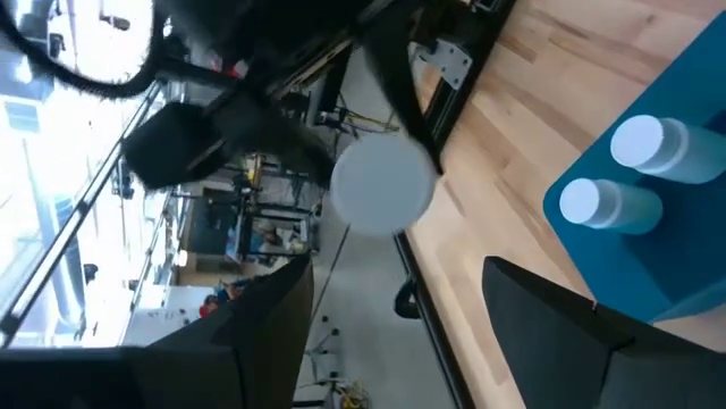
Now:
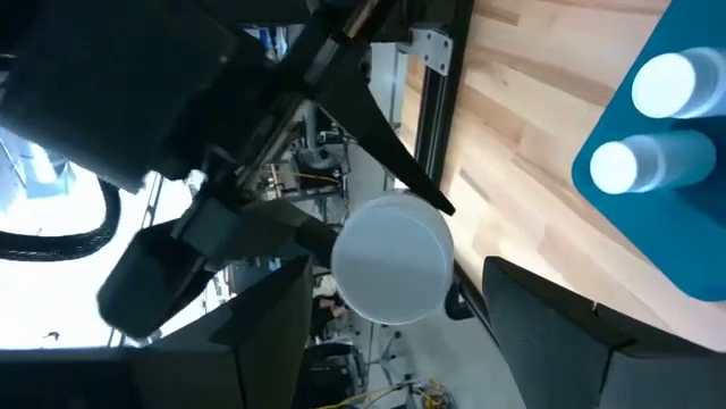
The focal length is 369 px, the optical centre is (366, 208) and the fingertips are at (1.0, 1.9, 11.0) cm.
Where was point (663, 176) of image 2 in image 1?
[615, 219]
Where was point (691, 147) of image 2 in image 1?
[644, 201]
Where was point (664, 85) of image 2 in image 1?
[636, 140]
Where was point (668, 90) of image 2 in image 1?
[638, 145]
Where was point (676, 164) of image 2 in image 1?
[629, 212]
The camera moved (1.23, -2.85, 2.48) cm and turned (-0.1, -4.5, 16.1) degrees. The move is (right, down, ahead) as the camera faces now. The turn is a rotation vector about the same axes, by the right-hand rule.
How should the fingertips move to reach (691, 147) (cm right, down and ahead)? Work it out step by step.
In image 1: (644, 201)
Lens distortion: small
Corrected for the turn = (644, 201) rotated by (0.1, 4.5, -16.1) degrees = (678, 114)
Shift in y = 114 − 147 = -33 px
Pixels from centre = 114 − 208 = -94 px
Depth = (focal length × move down − pixels from centre × move ahead) ÷ shift = (369 × (-2.85) − (-94) × 2.48) ÷ (-33) = (-1051.65 − (-233.12)) ÷ (-33) = -818.53 ÷ (-33) = 24.8 cm
Right of the camera ≈ 22.2 cm
Down from the camera ≈ -4.2 cm
Offset = (right, down, depth) − fingertips = (22.2, -4.2, 24.8) − (1.0, 1.9, 11.0) = (21.2, -6.1, 13.8) cm
Between the fingers? no
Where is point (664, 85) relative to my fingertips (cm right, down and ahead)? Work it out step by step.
In image 1: (636, 140)
Lens distortion: small
Corrected for the turn = (636, 140) rotated by (0.1, 4.5, -16.1) degrees = (651, 54)
Shift in y = 54 − 85 = -31 px
Pixels from centre = 54 − 208 = -154 px
Depth = (focal length × move down − pixels from centre × move ahead) ÷ shift = (369 × (-2.85) − (-154) × 2.48) ÷ (-31) = (-1051.65 − (-381.92)) ÷ (-31) = -669.73 ÷ (-31) = 21.6 cm
Right of the camera ≈ 17.7 cm
Down from the camera ≈ -7.2 cm
Offset = (right, down, depth) − fingertips = (17.7, -7.2, 21.6) − (1.0, 1.9, 11.0) = (16.7, -9.1, 10.6) cm
Between the fingers? no
